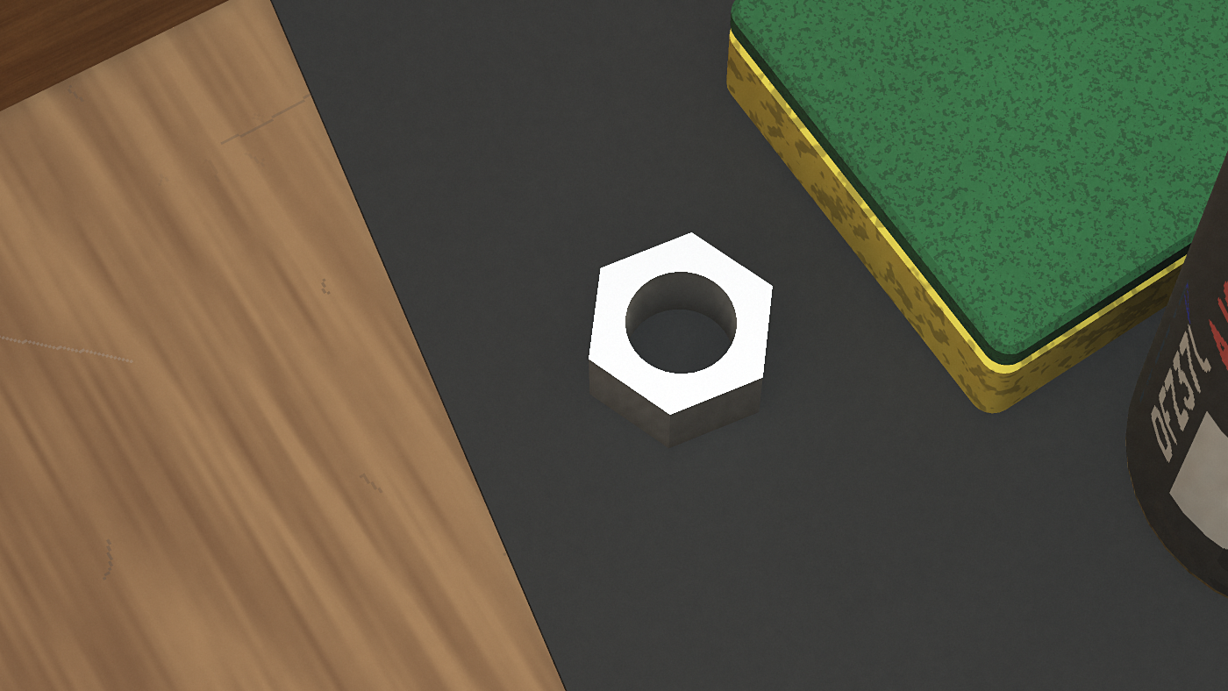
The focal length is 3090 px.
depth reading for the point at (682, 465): 0.46 m
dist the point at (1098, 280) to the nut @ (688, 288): 0.06 m
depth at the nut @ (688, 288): 0.46 m
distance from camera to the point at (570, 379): 0.47 m
